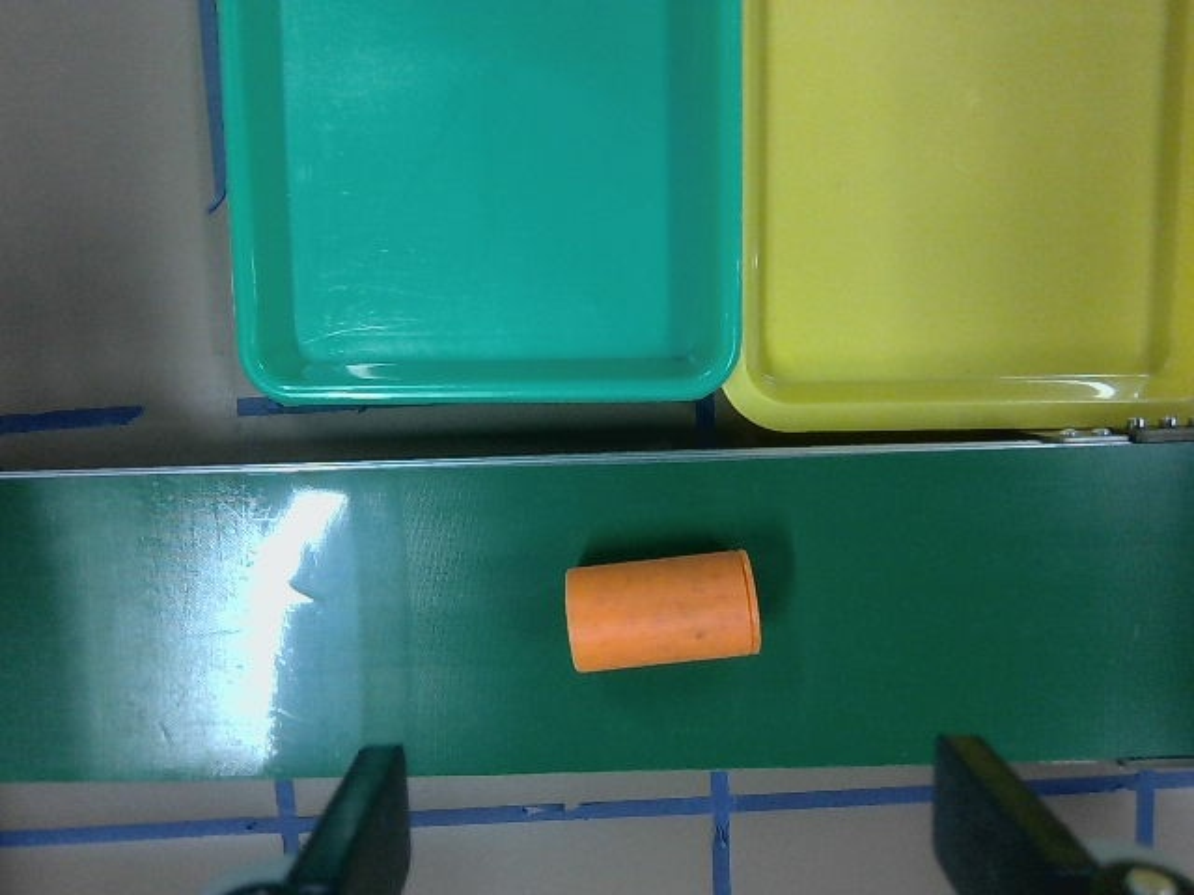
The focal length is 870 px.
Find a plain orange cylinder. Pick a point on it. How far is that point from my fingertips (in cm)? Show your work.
Where the fingertips would meet: at (664, 759), depth ~ 16.0 cm
Plain orange cylinder: at (668, 610), depth ~ 37.6 cm
Ahead = object depth - fingertip depth = 37.6 - 16.0 = 21.6 cm
Right of the fingertips ~ 1.8 cm
Down from the fingertips ~ 1.3 cm
Distance = sqrt(ahead**2 + right**2 + down**2) = sqrt(21.6**2 + 1.8**2 + 1.3**2) = 21.7 cm
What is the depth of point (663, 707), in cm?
41.0
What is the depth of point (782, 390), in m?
0.445
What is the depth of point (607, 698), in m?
0.410
